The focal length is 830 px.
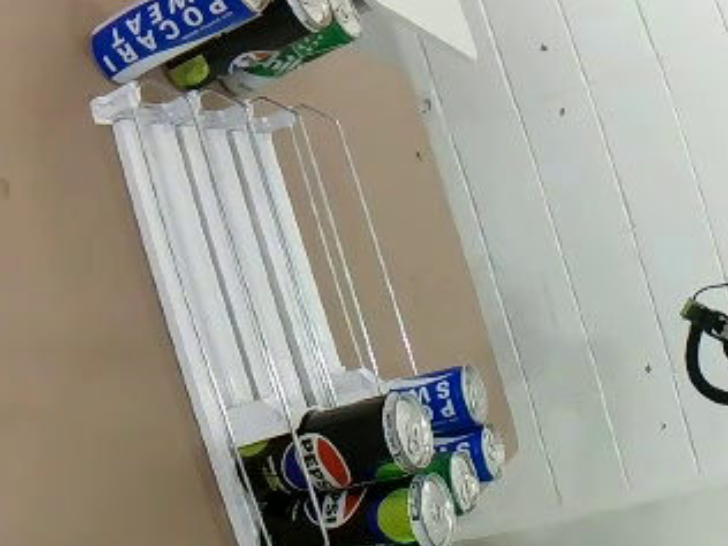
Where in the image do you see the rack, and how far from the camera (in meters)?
[192,236], 0.640 meters

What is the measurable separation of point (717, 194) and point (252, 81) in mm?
1409

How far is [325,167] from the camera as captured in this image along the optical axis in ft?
2.904

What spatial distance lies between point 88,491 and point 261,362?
0.218 metres

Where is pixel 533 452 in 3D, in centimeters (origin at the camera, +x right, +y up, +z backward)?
(42.6, -45.1, -203.1)

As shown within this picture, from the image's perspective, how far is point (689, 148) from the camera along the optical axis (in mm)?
1845

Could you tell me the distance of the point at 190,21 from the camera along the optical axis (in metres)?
0.571

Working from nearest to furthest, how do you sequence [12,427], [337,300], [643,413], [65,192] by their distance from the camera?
[12,427] < [65,192] < [337,300] < [643,413]

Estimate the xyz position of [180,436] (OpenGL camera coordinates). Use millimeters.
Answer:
(-131, -113, -570)

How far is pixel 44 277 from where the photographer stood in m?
0.502

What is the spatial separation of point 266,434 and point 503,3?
168.4 cm

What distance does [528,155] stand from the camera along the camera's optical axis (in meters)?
2.019

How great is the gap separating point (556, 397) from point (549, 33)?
911 millimetres

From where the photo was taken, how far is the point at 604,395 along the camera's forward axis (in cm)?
194.7

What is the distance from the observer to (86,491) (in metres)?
0.479

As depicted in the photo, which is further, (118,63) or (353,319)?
(353,319)

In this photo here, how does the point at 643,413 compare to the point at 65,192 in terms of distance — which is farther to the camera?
the point at 643,413

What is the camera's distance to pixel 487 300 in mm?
2080
